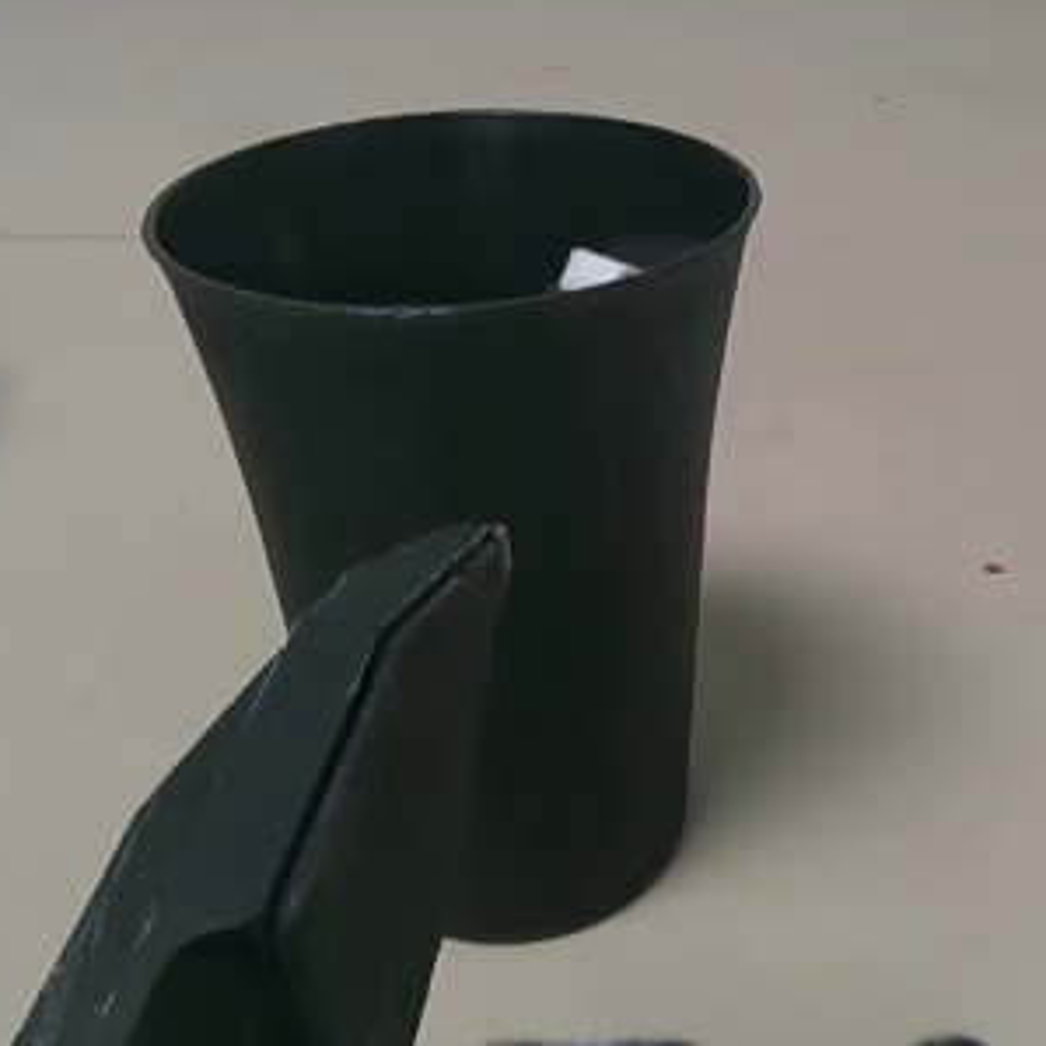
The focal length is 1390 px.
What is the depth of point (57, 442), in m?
0.368
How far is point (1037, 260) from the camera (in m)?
0.490
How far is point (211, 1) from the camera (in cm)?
86.6
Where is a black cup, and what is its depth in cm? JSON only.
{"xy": [407, 369], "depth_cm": 16.8}
